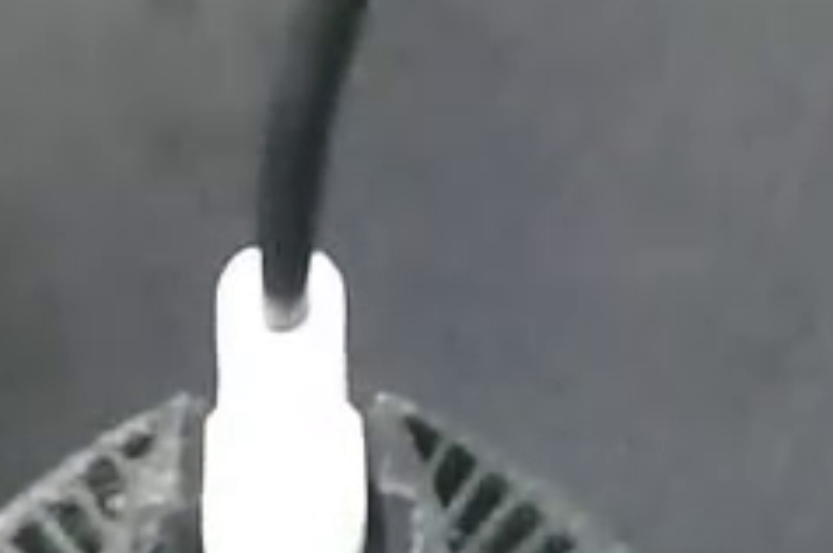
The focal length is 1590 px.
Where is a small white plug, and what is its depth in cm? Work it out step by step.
Position in the image: (288, 453)
Opposite edges: (204, 498), (365, 498)
Apparent size = 365 - 204 = 161 px
Physical size ≈ 1.2 cm
Distance = focal length × physical size / apparent size = 1590 × 1.2 / 161 = 11.9 cm
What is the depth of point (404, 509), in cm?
12.1
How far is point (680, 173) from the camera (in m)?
0.189
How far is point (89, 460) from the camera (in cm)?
12.1
